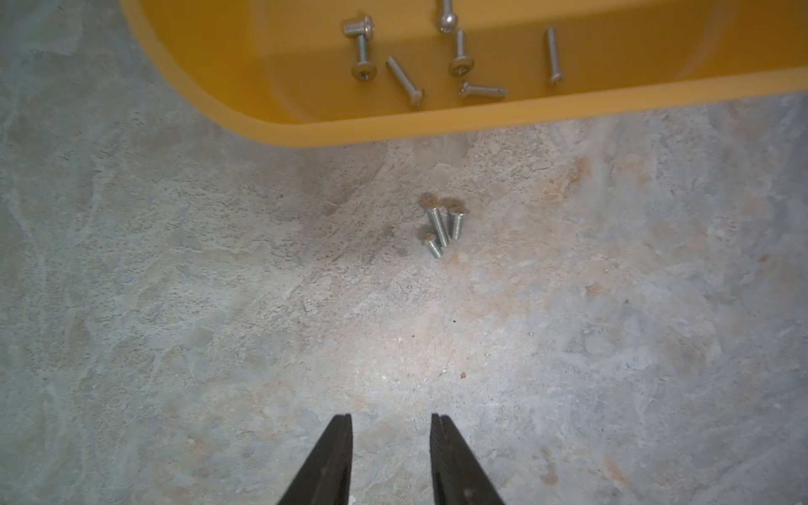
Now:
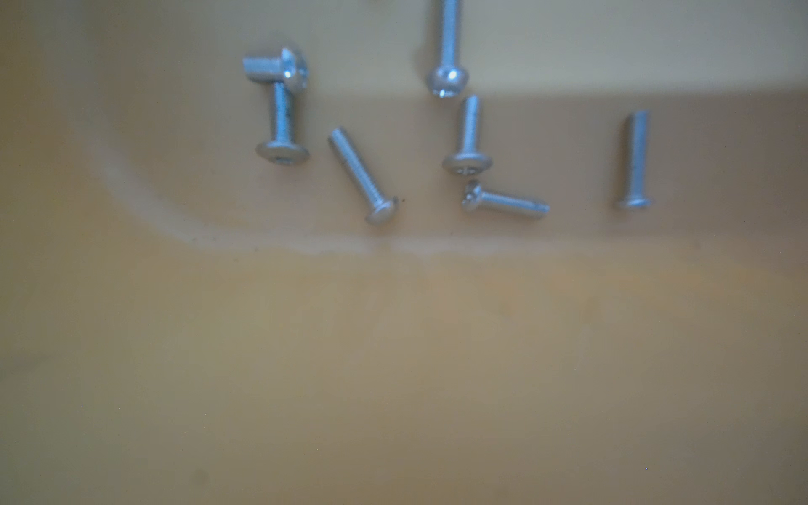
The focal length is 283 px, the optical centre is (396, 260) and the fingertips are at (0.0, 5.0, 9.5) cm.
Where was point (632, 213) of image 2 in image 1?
[555, 85]
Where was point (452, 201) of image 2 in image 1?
[453, 93]
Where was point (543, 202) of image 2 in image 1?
[503, 88]
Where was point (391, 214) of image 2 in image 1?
[421, 99]
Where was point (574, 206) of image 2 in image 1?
[518, 83]
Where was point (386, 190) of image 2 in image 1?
[417, 86]
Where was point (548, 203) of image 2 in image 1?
[506, 88]
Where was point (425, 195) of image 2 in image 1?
[439, 91]
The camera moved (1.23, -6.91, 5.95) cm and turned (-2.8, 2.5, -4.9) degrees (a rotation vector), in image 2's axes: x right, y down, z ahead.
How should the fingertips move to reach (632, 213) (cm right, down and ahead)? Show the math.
Same point in image 1: (555, 85)
Lens distortion: small, but non-square pixels can throw off triangulation
Depth by eye ≈ 7.8 cm
Right of the camera = (x - centre x) · depth / focal length = (632 - 396) · 7.8 / 283 = 6.5 cm
Down from the camera = (y - centre y) · depth / focal length = (213 - 260) · 7.8 / 283 = -1.3 cm
From the fingertips = (right, down, depth) - fingertips = (6.5, -1.3, 7.8) - (0.0, 5.0, 9.5) = (6.5, -6.3, -1.7) cm
Would the fingertips close on that exact spot? no
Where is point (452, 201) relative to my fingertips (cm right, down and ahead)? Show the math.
Same point in image 1: (453, 93)
Lens distortion: small, but non-square pixels can throw off triangulation
Depth by eye ≈ 7.6 cm
Right of the camera = (x - centre x) · depth / focal length = (452 - 396) · 7.6 / 283 = 1.5 cm
Down from the camera = (y - centre y) · depth / focal length = (201 - 260) · 7.6 / 283 = -1.6 cm
From the fingertips = (right, down, depth) - fingertips = (1.5, -1.6, 7.6) - (0.0, 5.0, 9.5) = (1.5, -6.6, -1.9) cm
Would the fingertips close on that exact spot? no
